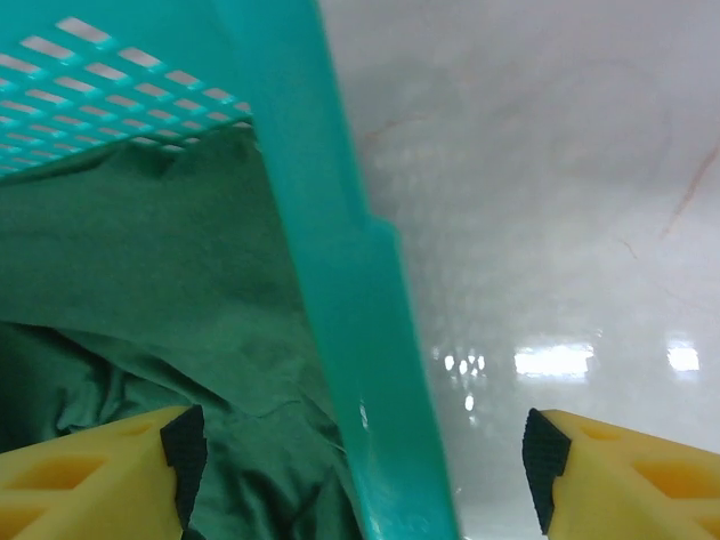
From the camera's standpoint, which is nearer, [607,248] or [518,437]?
[607,248]

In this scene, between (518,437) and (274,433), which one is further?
(274,433)

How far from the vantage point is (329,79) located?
8.9 cm

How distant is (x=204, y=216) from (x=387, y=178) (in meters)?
0.072

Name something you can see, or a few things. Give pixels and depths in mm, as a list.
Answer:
- green t-shirt (132, 270): 184 mm

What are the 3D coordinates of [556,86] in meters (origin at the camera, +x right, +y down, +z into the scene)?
(0.062, -0.058, 0.141)

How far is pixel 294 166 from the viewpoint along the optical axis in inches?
3.64

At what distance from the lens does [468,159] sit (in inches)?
6.10

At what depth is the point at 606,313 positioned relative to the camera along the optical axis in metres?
0.155

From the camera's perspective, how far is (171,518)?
3.13 inches

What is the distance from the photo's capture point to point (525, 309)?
0.535ft

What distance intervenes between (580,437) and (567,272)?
3.59 inches

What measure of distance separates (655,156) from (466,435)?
123 millimetres

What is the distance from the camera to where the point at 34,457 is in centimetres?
6.8

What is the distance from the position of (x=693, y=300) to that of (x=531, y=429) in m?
0.094

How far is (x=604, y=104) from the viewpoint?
0.138 meters

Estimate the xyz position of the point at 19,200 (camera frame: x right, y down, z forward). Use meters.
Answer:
(-0.142, -0.029, 0.185)

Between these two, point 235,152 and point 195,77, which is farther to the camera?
point 235,152
